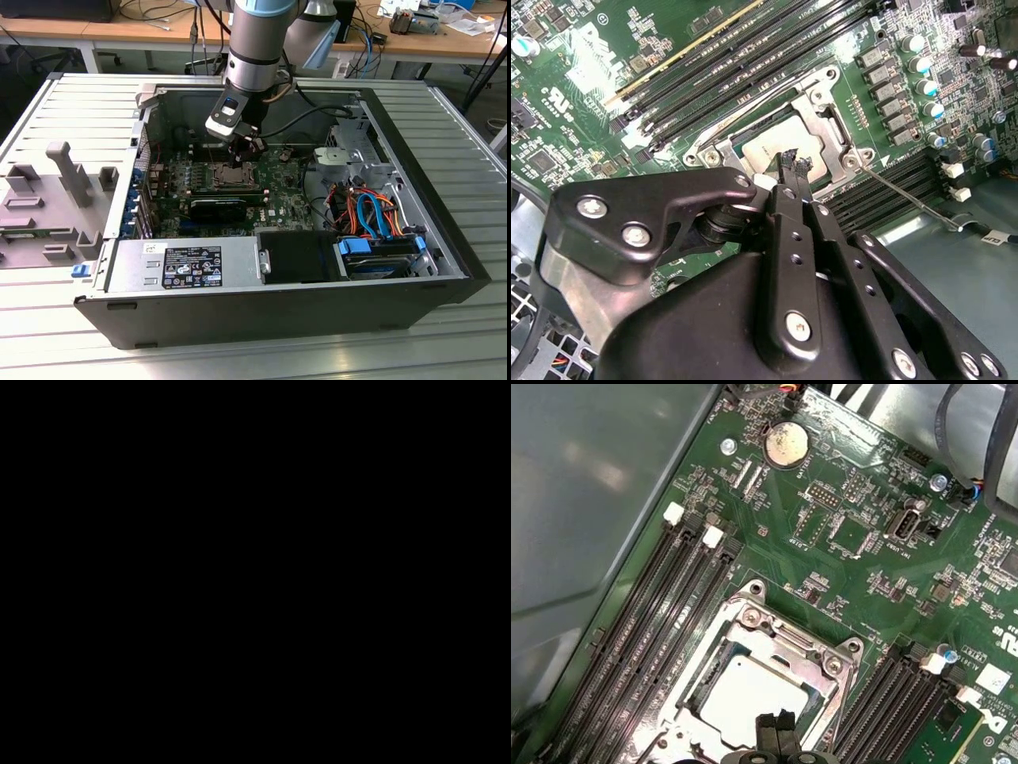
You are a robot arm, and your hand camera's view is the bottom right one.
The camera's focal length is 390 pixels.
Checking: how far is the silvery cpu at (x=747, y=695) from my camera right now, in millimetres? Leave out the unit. 187
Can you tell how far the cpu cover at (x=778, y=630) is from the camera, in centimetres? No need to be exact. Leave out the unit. 19
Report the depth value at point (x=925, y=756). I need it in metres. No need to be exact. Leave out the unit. 0.18
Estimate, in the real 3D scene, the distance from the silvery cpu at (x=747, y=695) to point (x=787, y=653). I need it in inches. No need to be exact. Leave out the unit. 1
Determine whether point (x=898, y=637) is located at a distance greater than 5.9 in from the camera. yes
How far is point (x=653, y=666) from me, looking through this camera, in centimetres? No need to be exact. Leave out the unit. 19
